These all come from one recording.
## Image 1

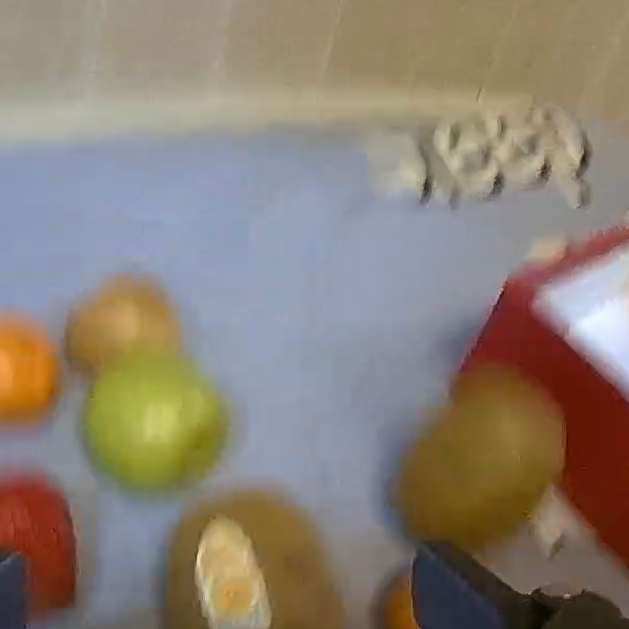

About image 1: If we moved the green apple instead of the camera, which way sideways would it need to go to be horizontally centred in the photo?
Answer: Right
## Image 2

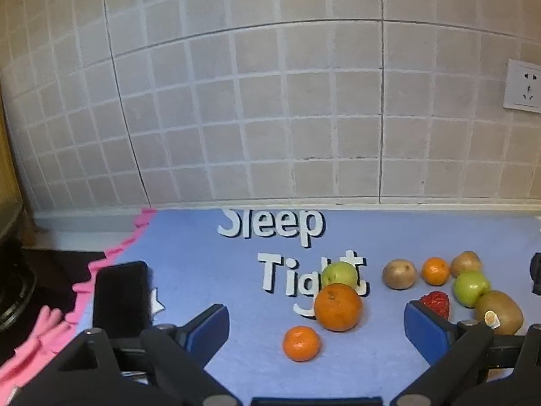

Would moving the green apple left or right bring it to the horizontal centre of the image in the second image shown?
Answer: Left
